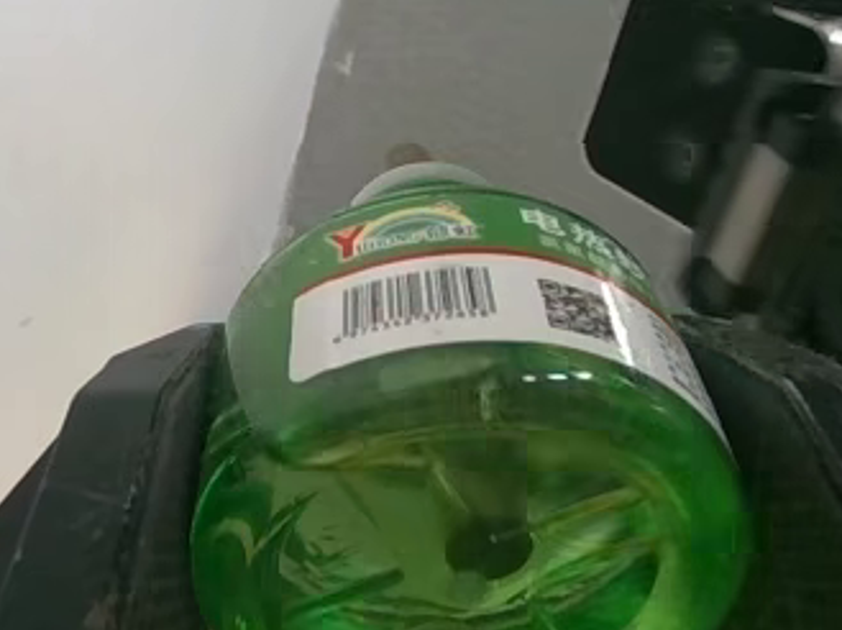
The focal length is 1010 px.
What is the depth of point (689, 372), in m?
0.078
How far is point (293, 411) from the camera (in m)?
0.072
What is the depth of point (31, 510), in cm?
6.7
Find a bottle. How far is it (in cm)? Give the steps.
Position in the image: (464, 498)
Opposite edges: (214, 412), (748, 509)
Apparent size = sqrt((748 - 214)^2 + (509 - 412)^2) = 543 px
Actual size ≈ 4.1 cm
Distance = focal length * actual size / apparent size = 1010 * 4.1 / 543 = 7.6 cm
